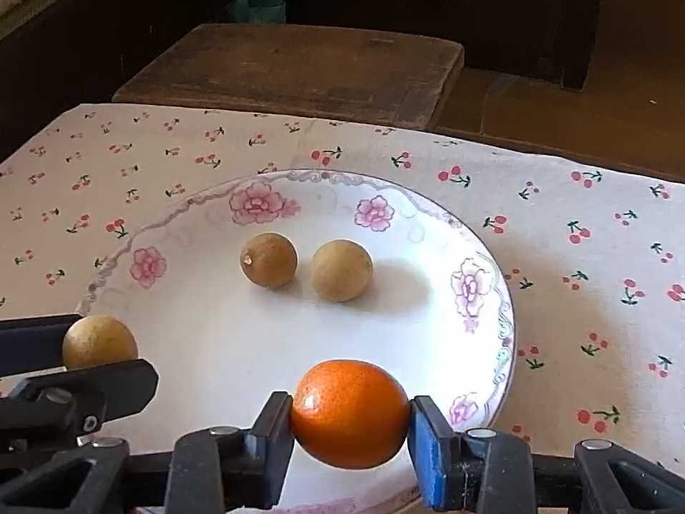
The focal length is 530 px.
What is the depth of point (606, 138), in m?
0.750
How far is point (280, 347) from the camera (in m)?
0.230
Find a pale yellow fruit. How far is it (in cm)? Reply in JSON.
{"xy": [95, 340], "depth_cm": 16.0}
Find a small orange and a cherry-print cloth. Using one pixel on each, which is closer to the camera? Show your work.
Small orange: pixel (349, 407), depth ≈ 12.9 cm
Cherry-print cloth: pixel (673, 327), depth ≈ 22.3 cm
Comparison: 12.9 < 22.3
Answer: small orange
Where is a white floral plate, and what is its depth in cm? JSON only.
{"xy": [222, 343], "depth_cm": 23.4}
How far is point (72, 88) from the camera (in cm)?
47.3
